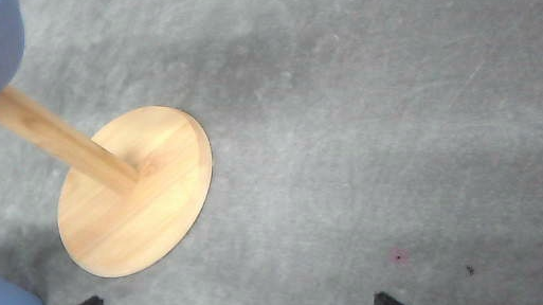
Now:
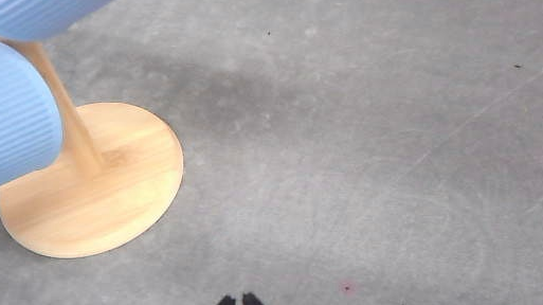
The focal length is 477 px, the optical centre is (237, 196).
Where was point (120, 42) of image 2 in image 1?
[139, 41]
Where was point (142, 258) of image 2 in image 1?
[186, 264]
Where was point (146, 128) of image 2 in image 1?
[170, 127]
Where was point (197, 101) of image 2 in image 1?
[216, 80]
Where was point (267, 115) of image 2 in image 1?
[288, 74]
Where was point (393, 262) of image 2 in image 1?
[450, 214]
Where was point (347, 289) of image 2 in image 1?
[398, 259]
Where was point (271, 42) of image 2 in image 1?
out of view
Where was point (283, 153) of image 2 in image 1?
[309, 113]
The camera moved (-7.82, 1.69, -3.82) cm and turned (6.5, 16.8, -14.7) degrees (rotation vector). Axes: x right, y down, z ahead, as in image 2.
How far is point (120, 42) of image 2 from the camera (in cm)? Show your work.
Match in image 1: (139, 41)
Lens distortion: small
Without the rotation = (139, 41) rotated by (-6.5, -16.8, 14.7) degrees = (28, 48)
Disparity in x = 28 - 120 = -92 px
Pixels from centre = 28 - 237 = -209 px
Depth = (focal length * move right - pixels from centre * move ahead) / disparity = (477 * (-7.82) - (-209) * (-3.82)) / (-92) = (-3730.14 - 798.38) / (-92) = -4528.52 / (-92) = 49.2 cm
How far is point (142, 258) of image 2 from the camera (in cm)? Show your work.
Match in image 1: (186, 264)
Lens distortion: small
Without the rotation = (186, 264) rotated by (-6.5, -16.8, 14.7) degrees = (8, 292)
Disparity in x = 8 - 142 = -134 px
Pixels from centre = 8 - 237 = -229 px
Depth = (focal length * move right - pixels from centre * move ahead) / disparity = (477 * (-7.82) - (-229) * (-3.82)) / (-134) = (-3730.14 - 874.78) / (-134) = -4604.92 / (-134) = 34.4 cm
